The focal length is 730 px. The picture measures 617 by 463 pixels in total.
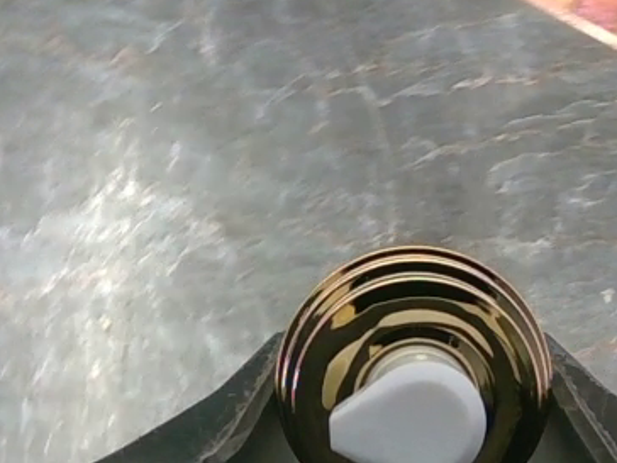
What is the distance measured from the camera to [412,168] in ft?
0.88

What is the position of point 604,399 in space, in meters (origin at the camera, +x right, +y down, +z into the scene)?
(0.042, 0.024, 0.098)

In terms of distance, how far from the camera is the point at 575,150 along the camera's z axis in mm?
262

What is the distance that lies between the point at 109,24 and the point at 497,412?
0.21 meters

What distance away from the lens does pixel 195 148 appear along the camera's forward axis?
27.6cm

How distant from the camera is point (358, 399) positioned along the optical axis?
4.16 inches

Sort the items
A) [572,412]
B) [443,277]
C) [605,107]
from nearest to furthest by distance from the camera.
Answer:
[572,412], [443,277], [605,107]

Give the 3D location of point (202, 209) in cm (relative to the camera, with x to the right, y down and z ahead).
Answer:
(-3.7, -0.8, 27.8)

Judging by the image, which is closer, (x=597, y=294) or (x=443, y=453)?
(x=443, y=453)

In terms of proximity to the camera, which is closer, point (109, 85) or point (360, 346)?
point (360, 346)

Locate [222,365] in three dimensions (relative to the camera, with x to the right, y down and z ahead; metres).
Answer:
(-0.031, 0.051, 0.285)

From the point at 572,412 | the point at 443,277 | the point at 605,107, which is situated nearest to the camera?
the point at 572,412

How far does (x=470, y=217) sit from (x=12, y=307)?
173 millimetres

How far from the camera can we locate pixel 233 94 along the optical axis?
0.27m

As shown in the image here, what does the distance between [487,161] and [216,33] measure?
107mm

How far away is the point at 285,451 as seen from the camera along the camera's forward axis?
0.11m

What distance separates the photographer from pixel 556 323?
0.888ft

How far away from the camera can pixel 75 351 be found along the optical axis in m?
0.29

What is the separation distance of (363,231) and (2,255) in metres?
0.13

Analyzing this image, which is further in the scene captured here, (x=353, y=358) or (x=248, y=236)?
(x=248, y=236)

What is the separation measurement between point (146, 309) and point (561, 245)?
158 millimetres

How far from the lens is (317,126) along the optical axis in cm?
27.0
